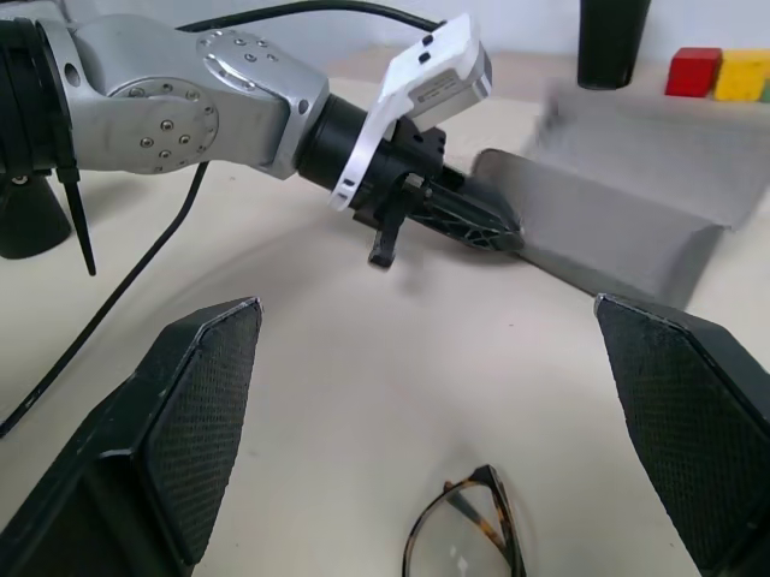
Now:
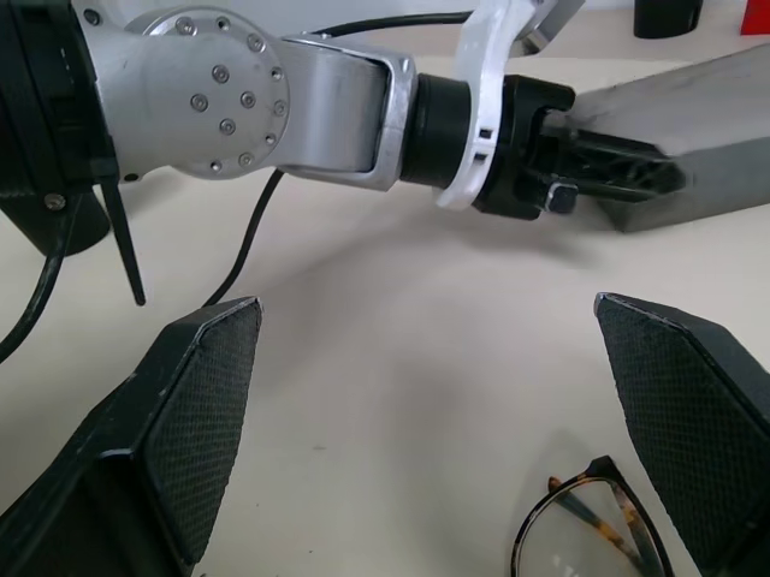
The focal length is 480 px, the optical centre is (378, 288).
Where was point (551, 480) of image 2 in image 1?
[446, 483]
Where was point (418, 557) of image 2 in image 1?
[327, 546]
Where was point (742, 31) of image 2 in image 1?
[666, 92]
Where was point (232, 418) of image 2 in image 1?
on the gripper
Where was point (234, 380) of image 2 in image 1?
on the gripper
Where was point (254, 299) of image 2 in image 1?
on the gripper
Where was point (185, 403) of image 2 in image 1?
on the gripper
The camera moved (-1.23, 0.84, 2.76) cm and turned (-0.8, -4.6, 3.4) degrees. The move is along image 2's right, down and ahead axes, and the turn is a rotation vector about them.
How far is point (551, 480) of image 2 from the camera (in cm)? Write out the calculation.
Match in image 1: (446, 483)
Lens distortion: small
Corrected for the turn = (446, 483) rotated by (0.8, 4.6, -3.4) degrees = (497, 473)
Parallax in x = 497 - 551 = -54 px
Pixels from centre = 497 - 378 = 119 px
Depth = (focal length × move right - pixels from centre × move ahead) / parallax = (480 × (-1.23) - 119 × 2.76) / (-54) = (-590.4 - 328.44) / (-54) = -918.84 / (-54) = 17.0 cm
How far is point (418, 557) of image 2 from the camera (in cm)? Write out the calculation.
Match in image 1: (327, 546)
Lens distortion: small
Corrected for the turn = (327, 546) rotated by (0.8, 4.6, -3.4) degrees = (381, 538)
Parallax in x = 381 - 418 = -37 px
Pixels from centre = 381 - 378 = 3 px
Depth = (focal length × move right - pixels from centre × move ahead) / parallax = (480 × (-1.23) - 3 × 2.76) / (-37) = (-590.4 - 8.28) / (-37) = -598.68 / (-37) = 16.2 cm
